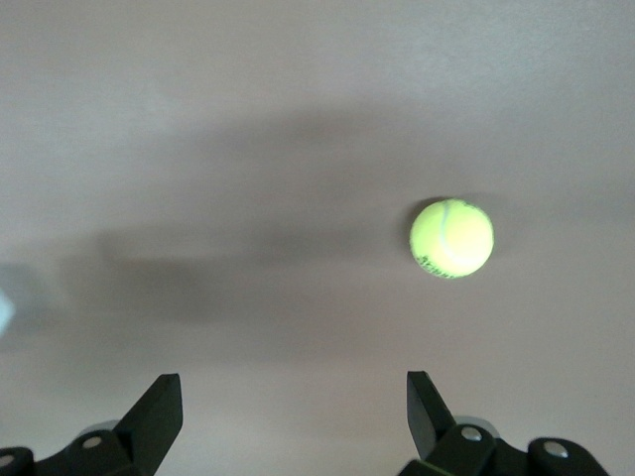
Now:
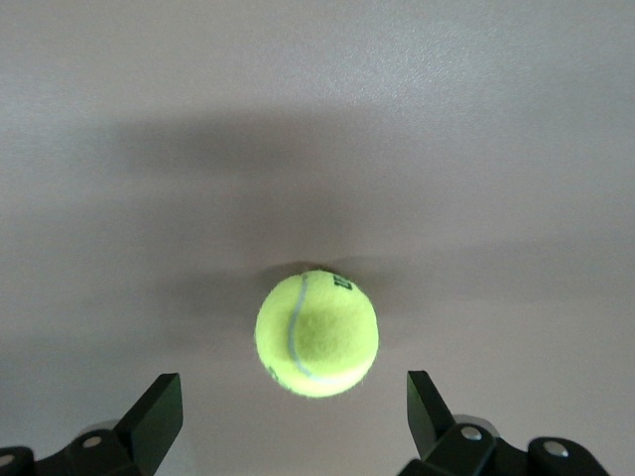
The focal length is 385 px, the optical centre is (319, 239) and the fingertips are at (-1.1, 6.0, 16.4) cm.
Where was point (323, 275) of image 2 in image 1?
[457, 200]
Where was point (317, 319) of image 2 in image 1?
[457, 224]
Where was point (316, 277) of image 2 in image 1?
[452, 201]
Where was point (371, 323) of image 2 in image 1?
[490, 230]
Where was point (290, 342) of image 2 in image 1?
[440, 238]
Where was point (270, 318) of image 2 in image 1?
[424, 226]
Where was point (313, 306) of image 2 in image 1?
[453, 217]
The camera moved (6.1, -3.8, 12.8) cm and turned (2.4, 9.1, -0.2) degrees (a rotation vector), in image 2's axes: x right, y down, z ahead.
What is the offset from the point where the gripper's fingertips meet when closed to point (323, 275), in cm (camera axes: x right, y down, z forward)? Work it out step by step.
In image 1: (457, 200)
Lens distortion: small
Corrected for the turn = (457, 200) rotated by (-2.4, -9.1, 0.2) degrees = (391, 218)
Shift in x = 391 − 323 = 68 px
Pixels from centre = 391 − 319 = 72 px
Depth = (focal length × move right − pixels from centre × move ahead) / shift = (385 × 6.1 − 72 × 12.8) / 68 = (2348.5 − 921.6) / 68 = 1426.9 / 68 = 21.0 cm
Right of the camera = (x − centre x) × depth / focal length = (323 − 319) × 21.0 / 385 = 0.2 cm
Down from the camera = (y − centre y) × depth / focal length = (275 − 239) × 21.0 / 385 = 2.0 cm
From the fingertips = (right, down, depth) − fingertips = (0.2, 2.0, 21.0) − (-1.1, 6.0, 16.4) = (1.3, -4.0, 4.6) cm
Is that point where the fingertips would close? no
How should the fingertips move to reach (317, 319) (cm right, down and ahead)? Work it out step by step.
In image 1: (457, 224)
Lens distortion: small
Corrected for the turn = (457, 224) rotated by (-2.4, -9.1, 0.2) degrees = (391, 241)
Shift in y = 241 − 319 = -78 px
Pixels from centre = 241 − 239 = 2 px
Depth = (focal length × move down − pixels from centre × move ahead) / shift = (385 × (-3.8) − 2 × 12.8) / (-78) = (-1463 − 25.6) / (-78) = -1488.6 / (-78) = 19.1 cm
Right of the camera = (x − centre x) × depth / focal length = (317 − 319) × 19.1 / 385 = -0.1 cm
Down from the camera = (y − centre y) × depth / focal length = (319 − 239) × 19.1 / 385 = 4.0 cm
From the fingertips = (right, down, depth) − fingertips = (-0.1, 4.0, 19.1) − (-1.1, 6.0, 16.4) = (1.0, -2.0, 2.7) cm
Is that point where the fingertips would close? no
